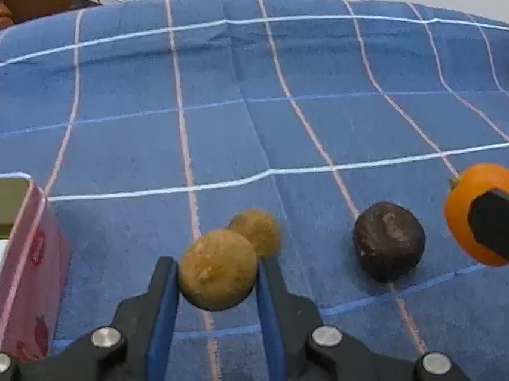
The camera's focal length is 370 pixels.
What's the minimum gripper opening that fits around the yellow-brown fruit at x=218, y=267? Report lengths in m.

Around 0.024 meters

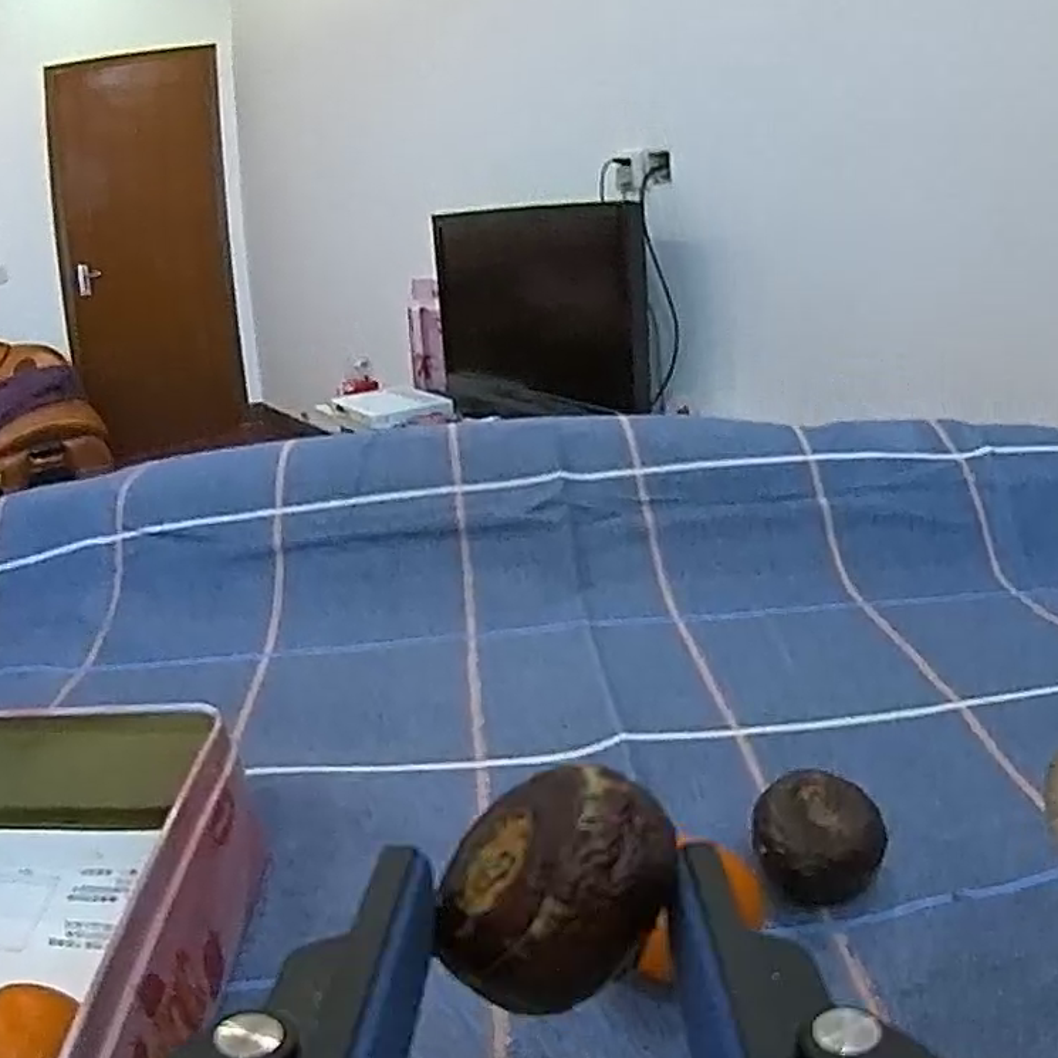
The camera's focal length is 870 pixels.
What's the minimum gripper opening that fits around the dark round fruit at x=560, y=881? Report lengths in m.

Around 0.027 meters

